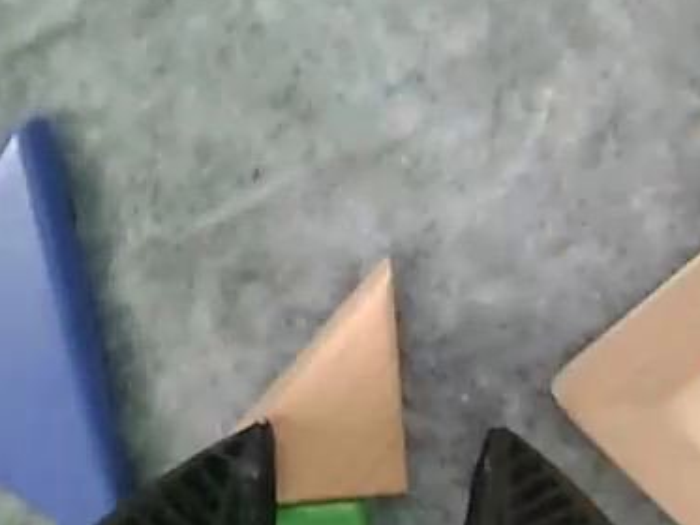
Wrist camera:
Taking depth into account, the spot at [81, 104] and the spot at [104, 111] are 0.003 m apart.
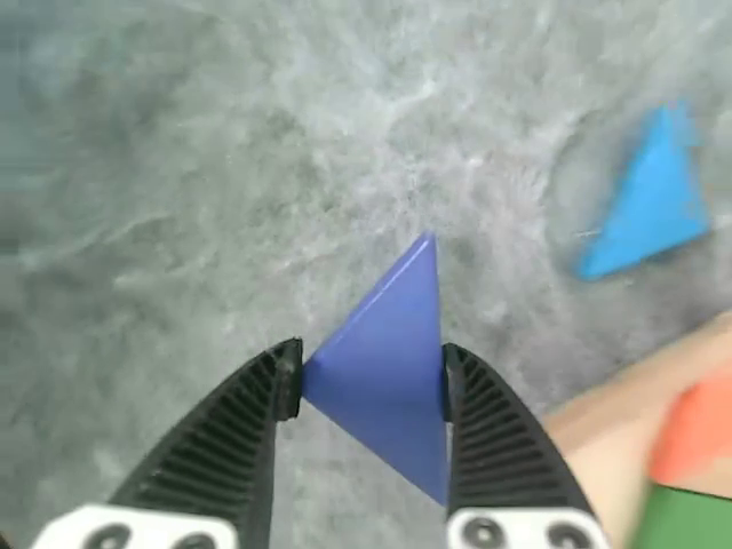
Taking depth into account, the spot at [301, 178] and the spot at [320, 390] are 0.057 m apart.
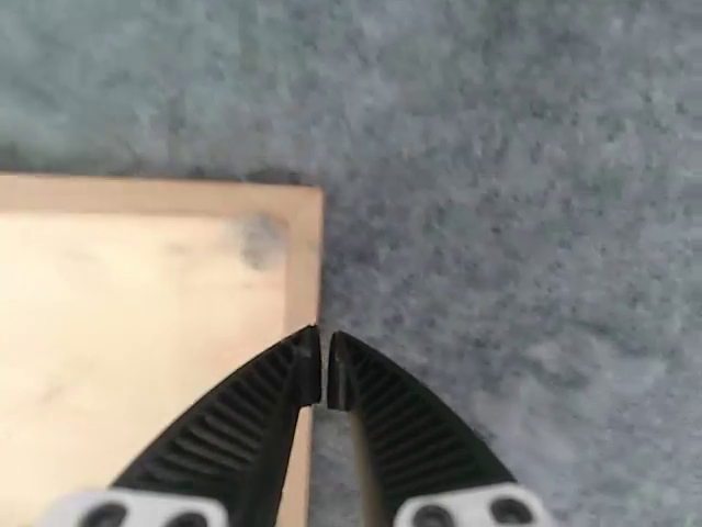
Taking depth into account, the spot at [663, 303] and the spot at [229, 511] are 0.160 m apart.
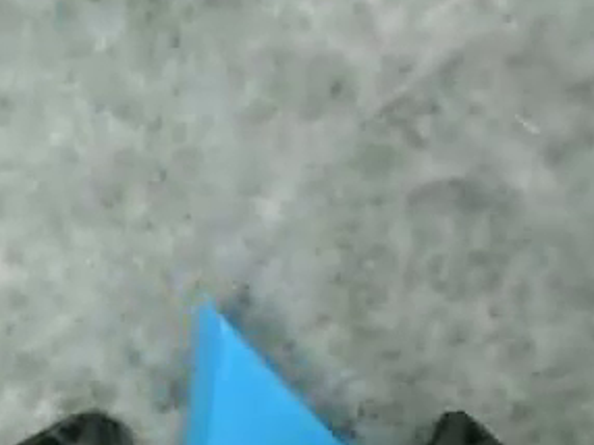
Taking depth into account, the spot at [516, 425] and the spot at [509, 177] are 0.033 m apart.
